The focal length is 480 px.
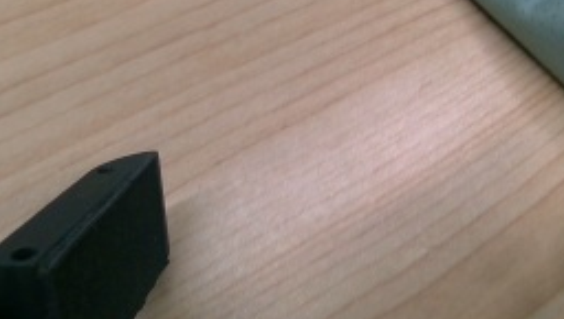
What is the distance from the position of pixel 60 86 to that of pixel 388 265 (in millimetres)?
90

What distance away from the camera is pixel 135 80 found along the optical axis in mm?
121

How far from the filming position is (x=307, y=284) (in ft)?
0.34

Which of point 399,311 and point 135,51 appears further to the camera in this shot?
point 135,51

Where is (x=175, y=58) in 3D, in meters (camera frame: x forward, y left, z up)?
(0.124, 0.027, 0.026)

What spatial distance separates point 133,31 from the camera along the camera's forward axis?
12.7 cm

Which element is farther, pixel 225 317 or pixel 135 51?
pixel 135 51

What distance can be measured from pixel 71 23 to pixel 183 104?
0.04 metres

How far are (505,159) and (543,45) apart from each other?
4.0 cm

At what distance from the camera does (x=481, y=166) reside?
114mm

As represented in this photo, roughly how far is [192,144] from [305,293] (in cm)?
4.3

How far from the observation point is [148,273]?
8.4 cm

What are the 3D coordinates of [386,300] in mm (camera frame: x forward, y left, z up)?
(104, -23, -31)

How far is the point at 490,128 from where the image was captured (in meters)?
0.12

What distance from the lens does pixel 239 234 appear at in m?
0.11

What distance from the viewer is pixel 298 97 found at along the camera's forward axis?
120mm

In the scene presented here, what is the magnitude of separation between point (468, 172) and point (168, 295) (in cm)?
7.4

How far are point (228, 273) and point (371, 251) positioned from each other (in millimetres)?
32

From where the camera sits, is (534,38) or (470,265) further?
(534,38)

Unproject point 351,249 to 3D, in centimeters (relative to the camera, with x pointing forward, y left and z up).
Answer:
(10.6, -1.6, -2.0)

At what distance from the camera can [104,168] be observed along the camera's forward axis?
84mm
